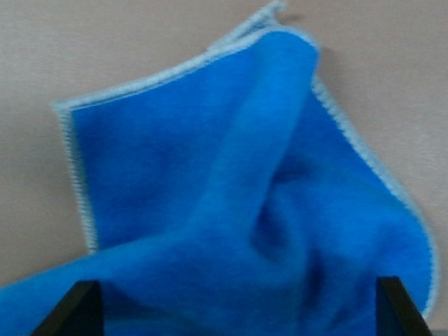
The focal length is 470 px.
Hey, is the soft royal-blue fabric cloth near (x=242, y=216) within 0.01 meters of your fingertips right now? no
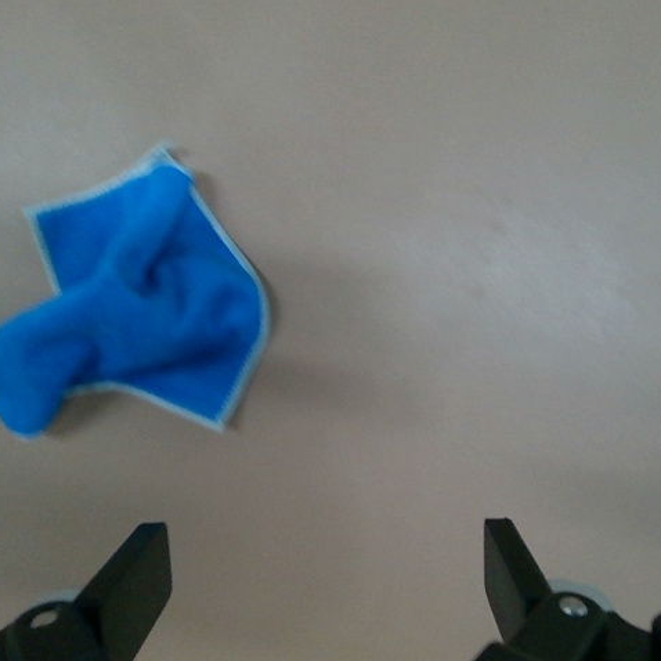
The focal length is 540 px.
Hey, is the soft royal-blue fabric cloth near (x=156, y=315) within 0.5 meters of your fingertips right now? yes
